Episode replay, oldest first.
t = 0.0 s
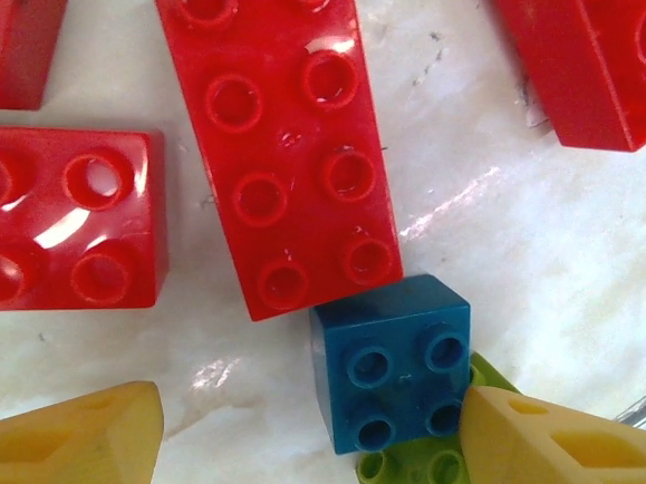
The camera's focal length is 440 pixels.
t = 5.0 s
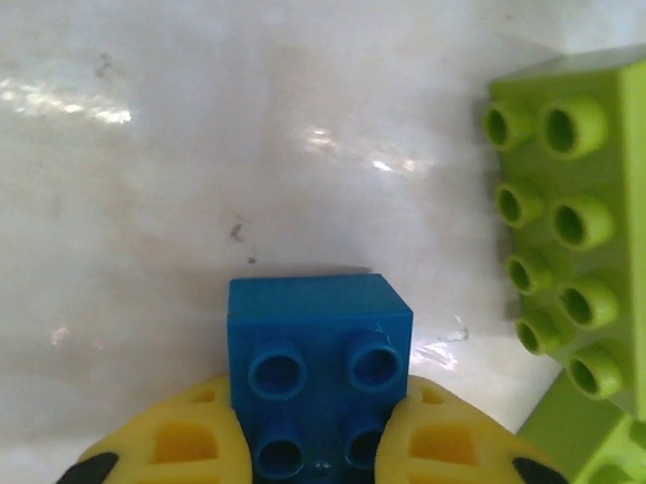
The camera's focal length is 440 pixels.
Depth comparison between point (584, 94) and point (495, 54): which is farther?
point (495, 54)
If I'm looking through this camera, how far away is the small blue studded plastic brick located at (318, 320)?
~7.3 centimeters
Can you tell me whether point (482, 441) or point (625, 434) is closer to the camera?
point (482, 441)
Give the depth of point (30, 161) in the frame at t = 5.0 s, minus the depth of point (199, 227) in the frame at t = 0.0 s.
-2.2 centimeters
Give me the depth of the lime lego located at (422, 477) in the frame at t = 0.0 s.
~10.0 centimeters
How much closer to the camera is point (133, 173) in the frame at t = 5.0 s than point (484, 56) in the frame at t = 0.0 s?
2.0 centimeters
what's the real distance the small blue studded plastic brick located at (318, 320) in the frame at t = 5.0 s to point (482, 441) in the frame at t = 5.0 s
~3.1 centimeters
